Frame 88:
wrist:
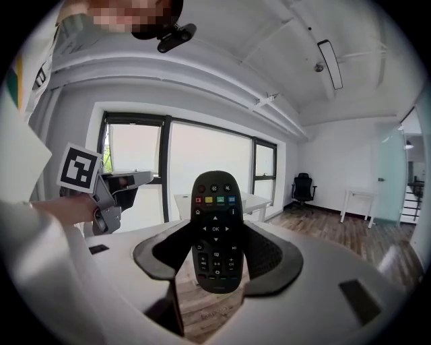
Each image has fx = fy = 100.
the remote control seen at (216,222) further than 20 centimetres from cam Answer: No.
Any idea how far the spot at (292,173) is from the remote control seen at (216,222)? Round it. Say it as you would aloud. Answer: Three hundred twenty-three centimetres.
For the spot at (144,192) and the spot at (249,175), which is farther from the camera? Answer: The spot at (249,175).
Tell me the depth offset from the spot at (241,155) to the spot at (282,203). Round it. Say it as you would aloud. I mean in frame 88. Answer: Thirty-four centimetres.
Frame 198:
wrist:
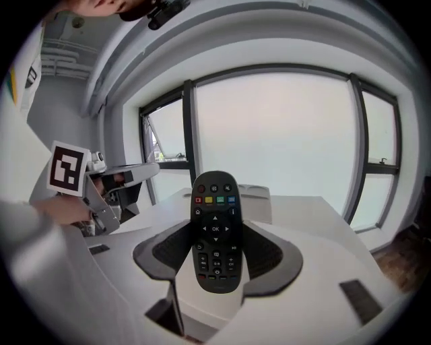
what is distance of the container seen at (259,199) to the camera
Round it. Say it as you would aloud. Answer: Thirty-six centimetres.
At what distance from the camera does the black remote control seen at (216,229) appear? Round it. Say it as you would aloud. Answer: Ten centimetres.
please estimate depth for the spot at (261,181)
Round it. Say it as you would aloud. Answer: Eighty-six centimetres.
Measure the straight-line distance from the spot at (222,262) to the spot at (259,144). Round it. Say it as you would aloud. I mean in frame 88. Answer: Two hundred thirty-five centimetres.
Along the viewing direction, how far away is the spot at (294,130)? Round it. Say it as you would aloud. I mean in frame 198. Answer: Sixty-seven centimetres.
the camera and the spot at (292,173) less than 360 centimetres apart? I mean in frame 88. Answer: Yes.
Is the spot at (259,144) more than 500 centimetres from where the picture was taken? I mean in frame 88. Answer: No.
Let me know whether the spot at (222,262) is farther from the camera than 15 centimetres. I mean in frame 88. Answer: No.
